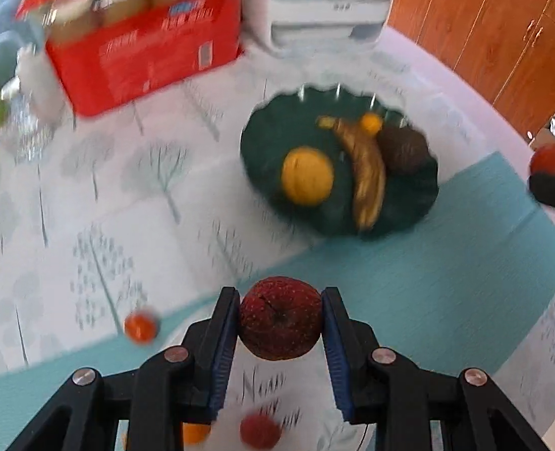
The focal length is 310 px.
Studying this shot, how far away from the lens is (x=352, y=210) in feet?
1.025

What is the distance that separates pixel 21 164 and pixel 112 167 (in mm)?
178

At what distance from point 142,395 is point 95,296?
262 mm

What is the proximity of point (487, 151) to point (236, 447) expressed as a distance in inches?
20.64

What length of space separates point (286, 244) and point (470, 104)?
0.460 m

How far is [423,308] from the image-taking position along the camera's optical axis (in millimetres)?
286

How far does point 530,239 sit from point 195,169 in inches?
18.36

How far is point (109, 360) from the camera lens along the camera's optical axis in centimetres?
24.1

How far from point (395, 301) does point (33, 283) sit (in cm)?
39.4

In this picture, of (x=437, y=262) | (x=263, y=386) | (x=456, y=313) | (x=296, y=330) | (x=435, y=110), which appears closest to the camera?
(x=296, y=330)

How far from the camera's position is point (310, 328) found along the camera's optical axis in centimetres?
10.2

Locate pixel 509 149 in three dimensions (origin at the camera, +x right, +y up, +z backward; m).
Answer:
(0.410, 0.132, -0.422)

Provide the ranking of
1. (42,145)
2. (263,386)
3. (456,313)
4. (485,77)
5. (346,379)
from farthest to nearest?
(485,77) → (42,145) → (456,313) → (263,386) → (346,379)

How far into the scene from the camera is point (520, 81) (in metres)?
1.199

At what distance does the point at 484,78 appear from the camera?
4.666 feet

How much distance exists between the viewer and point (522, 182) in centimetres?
38.7

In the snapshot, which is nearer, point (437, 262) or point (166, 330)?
point (166, 330)

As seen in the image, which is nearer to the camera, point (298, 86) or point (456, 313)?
point (456, 313)

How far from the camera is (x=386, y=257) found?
313 mm

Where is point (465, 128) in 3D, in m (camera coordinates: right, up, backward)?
(0.315, 0.159, -0.430)

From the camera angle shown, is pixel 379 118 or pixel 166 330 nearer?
pixel 166 330

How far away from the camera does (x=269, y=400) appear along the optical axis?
0.239 metres

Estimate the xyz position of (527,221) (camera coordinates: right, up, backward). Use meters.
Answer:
(0.371, 0.004, -0.350)
